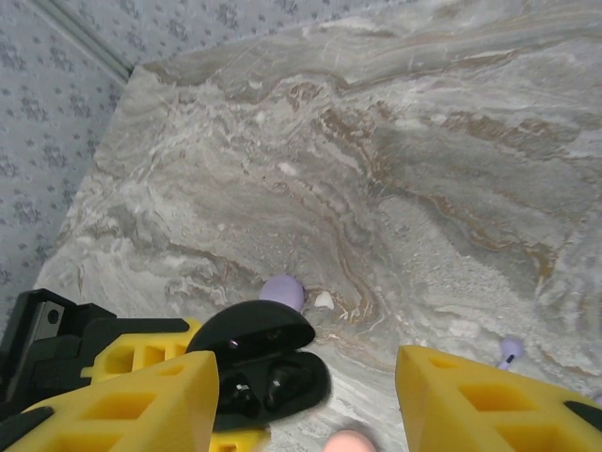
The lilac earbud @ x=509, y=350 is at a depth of 292 millimeters.
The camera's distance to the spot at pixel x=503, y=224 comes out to 334 millimeters.
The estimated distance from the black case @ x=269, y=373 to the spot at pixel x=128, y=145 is 636 millimeters.
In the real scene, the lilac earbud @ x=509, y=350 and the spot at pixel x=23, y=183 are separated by 774 millimeters, point to point.
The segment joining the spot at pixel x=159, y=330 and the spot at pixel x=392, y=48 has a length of 462 millimeters.
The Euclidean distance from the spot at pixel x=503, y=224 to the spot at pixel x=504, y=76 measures 172 millimeters.
